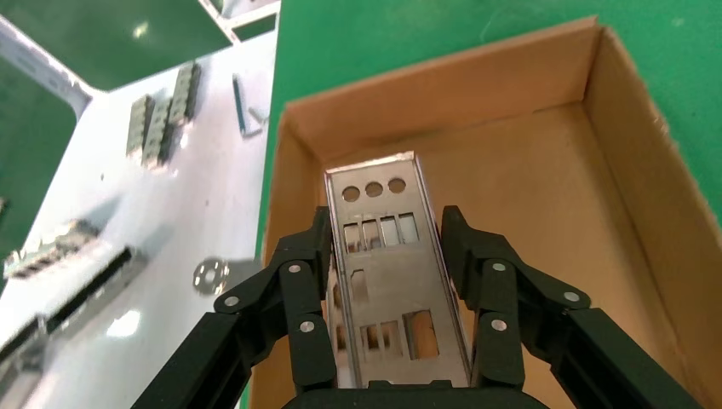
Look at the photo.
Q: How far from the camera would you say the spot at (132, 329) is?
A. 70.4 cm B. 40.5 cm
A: B. 40.5 cm
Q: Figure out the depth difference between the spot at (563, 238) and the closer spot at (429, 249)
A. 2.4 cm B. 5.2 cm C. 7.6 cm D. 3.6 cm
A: D. 3.6 cm
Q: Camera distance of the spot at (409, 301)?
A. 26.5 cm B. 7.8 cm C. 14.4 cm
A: C. 14.4 cm
